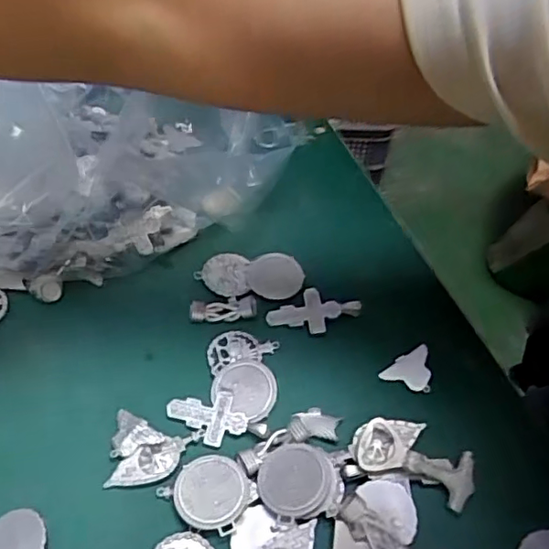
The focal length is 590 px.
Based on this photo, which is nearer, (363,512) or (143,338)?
(363,512)

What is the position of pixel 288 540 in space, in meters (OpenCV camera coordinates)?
(0.008, 0.142, 0.313)

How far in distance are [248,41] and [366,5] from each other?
0.149 feet

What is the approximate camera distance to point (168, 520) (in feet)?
1.06

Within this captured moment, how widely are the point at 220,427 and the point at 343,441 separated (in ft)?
0.24

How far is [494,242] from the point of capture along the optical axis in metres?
1.33

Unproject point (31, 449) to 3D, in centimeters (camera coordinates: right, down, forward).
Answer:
(-14.7, 10.6, 35.5)

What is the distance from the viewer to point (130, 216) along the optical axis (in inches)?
16.55

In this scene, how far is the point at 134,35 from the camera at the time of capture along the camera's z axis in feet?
0.74

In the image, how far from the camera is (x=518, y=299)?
1298 mm

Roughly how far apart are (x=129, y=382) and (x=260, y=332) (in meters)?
0.09

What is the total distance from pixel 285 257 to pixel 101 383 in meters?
0.15

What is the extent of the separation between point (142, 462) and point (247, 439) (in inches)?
2.45

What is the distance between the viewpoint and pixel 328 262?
42.8cm

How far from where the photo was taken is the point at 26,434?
361 millimetres

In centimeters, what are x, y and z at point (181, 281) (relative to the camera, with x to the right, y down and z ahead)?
(-6.6, 0.5, 41.6)

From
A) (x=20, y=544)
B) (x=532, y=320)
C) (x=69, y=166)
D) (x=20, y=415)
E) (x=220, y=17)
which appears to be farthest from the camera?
(x=532, y=320)

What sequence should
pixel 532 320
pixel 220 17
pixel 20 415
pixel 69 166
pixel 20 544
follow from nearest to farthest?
1. pixel 220 17
2. pixel 20 544
3. pixel 20 415
4. pixel 69 166
5. pixel 532 320

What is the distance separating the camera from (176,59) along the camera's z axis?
238 millimetres

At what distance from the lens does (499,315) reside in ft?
4.23

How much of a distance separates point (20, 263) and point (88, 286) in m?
0.05

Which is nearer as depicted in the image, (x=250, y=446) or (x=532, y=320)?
(x=250, y=446)

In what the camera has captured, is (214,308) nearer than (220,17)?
No
